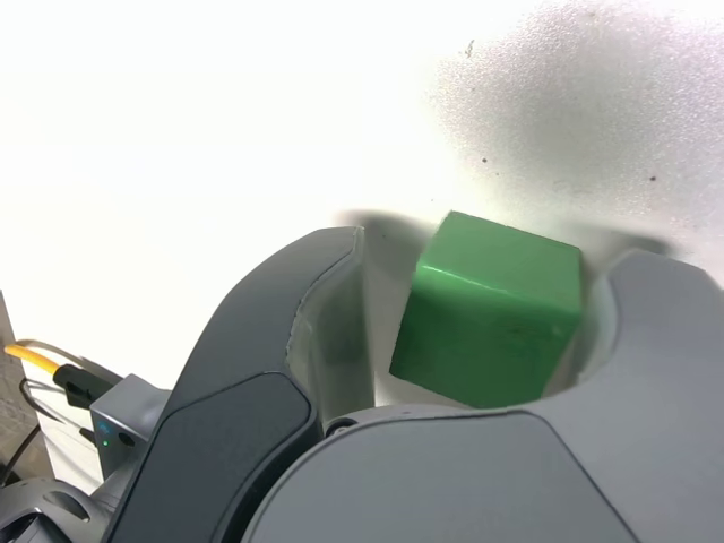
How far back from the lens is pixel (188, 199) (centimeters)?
About 19 centimetres
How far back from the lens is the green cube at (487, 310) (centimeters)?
About 11 centimetres
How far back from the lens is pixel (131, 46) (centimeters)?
About 16 centimetres
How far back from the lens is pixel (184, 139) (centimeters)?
About 17 centimetres
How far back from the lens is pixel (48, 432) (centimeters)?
About 36 centimetres
